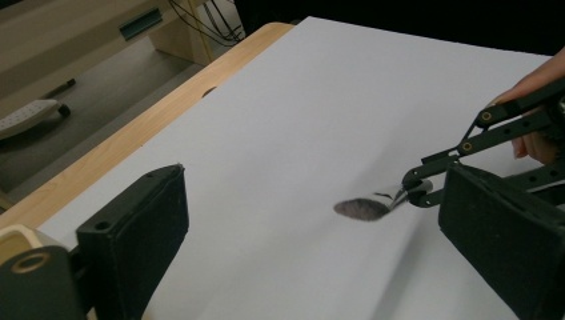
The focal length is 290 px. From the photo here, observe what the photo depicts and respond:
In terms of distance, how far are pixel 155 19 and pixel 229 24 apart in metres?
0.53

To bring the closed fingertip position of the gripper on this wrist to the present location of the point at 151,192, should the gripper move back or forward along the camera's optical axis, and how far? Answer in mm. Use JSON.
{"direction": "back", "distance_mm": 40}

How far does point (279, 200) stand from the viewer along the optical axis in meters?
0.30

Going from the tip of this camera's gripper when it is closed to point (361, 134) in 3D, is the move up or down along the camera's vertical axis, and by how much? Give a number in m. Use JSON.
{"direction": "up", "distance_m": 0.038}

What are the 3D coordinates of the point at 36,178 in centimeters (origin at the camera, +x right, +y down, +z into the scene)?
(-111.6, 8.1, 129.9)

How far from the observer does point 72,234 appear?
1.024 ft

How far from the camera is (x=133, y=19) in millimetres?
1285

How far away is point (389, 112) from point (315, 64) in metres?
0.15

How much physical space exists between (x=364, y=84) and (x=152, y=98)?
1.46 m

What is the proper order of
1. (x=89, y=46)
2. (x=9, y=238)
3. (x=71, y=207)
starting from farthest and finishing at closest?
1. (x=89, y=46)
2. (x=71, y=207)
3. (x=9, y=238)

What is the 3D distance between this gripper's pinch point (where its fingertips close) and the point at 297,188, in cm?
19.4

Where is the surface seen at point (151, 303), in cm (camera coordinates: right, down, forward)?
(-11.5, 12.5, 25.1)

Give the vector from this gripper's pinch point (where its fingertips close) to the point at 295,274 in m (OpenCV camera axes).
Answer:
(0.001, 0.091, 0.135)

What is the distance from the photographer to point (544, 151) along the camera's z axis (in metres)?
0.19

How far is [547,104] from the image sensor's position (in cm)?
17.1

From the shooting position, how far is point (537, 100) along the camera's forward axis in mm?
169

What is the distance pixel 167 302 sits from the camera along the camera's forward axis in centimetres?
25.0

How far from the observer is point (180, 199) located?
3.44 inches

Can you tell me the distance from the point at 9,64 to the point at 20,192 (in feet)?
1.81

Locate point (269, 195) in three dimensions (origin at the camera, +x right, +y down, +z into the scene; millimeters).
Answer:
(-14, 37, 306)

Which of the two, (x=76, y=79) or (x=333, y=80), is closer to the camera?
(x=333, y=80)

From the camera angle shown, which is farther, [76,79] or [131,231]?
[76,79]

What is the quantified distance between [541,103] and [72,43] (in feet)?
4.81

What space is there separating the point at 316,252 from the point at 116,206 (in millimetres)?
215

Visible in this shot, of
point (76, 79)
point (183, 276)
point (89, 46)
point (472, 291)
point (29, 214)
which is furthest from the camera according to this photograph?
point (76, 79)

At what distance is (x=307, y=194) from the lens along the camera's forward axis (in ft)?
0.98

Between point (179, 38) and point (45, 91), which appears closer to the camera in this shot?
point (45, 91)
